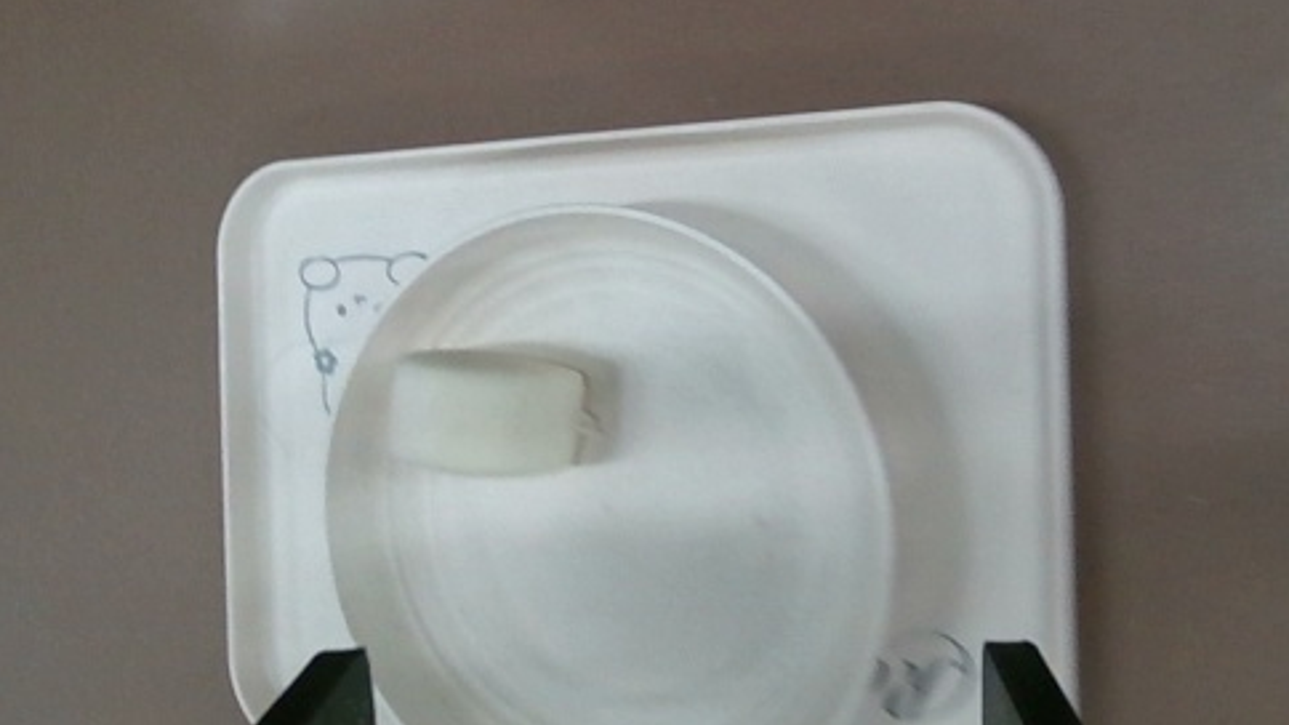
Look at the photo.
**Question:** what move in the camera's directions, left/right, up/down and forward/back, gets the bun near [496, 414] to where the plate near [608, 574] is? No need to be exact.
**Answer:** 32 millimetres to the right / 56 millimetres down / 19 millimetres forward

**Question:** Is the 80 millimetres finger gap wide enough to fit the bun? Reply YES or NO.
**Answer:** YES

